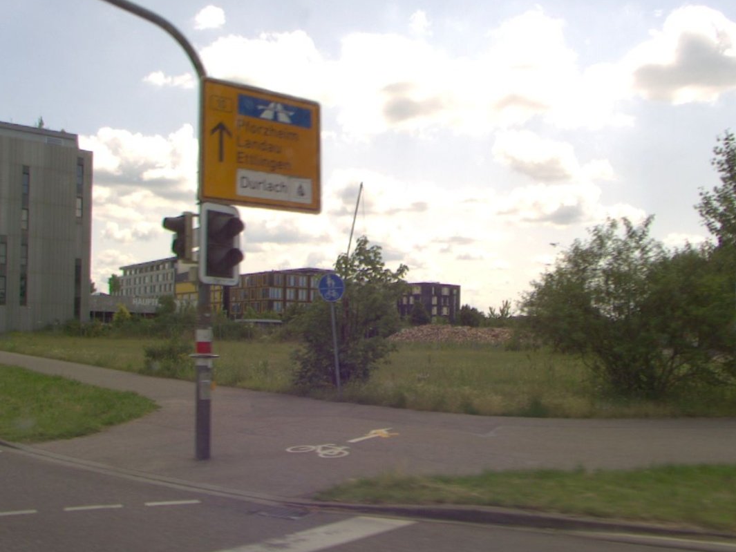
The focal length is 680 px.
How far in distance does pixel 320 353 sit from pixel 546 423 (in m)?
6.16

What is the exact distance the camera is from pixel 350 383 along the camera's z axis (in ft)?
57.4

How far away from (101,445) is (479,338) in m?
61.3

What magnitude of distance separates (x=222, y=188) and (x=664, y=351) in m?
9.87

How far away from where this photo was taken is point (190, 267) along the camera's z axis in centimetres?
886

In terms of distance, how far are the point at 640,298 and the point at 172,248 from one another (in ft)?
29.0

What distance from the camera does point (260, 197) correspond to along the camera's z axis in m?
8.96

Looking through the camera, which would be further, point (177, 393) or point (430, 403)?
point (177, 393)

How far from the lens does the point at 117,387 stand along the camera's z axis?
17.8 meters

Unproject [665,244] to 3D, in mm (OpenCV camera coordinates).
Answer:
(5965, -598, 13718)

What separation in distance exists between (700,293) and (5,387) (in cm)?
1601

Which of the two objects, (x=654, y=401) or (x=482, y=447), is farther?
(x=654, y=401)

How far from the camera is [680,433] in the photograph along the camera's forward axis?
11254 mm

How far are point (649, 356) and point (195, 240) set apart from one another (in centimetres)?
1008

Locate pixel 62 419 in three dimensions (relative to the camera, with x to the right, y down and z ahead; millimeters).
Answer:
(-5158, 2337, 11304)

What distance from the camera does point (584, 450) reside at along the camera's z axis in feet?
31.6

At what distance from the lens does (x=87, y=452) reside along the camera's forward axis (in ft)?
29.6

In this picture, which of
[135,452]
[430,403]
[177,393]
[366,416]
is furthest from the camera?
[177,393]

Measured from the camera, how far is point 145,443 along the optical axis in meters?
9.69

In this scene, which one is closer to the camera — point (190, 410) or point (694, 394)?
point (190, 410)

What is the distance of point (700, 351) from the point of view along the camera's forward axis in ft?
43.6

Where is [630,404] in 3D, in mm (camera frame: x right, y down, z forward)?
(5337, 2520, 13672)

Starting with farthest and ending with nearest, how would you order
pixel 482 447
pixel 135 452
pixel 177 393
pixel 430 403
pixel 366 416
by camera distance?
1. pixel 177 393
2. pixel 430 403
3. pixel 366 416
4. pixel 482 447
5. pixel 135 452
